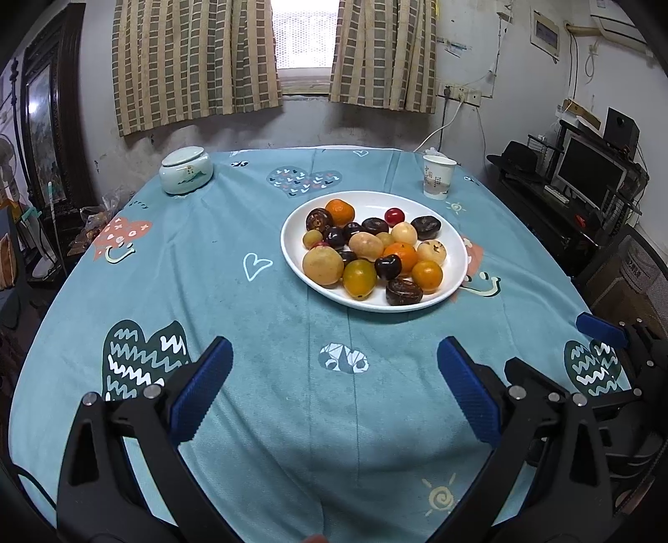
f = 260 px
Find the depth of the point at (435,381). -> Roughly 22.2 centimetres.
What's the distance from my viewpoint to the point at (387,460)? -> Roughly 16.5 centimetres.
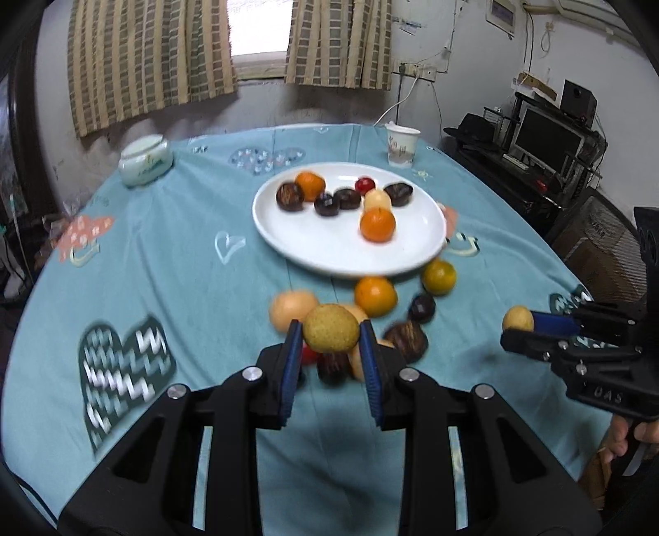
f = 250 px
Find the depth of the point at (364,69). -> Roughly 82.7 centimetres.
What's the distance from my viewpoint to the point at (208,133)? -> Roughly 97.9 centimetres.
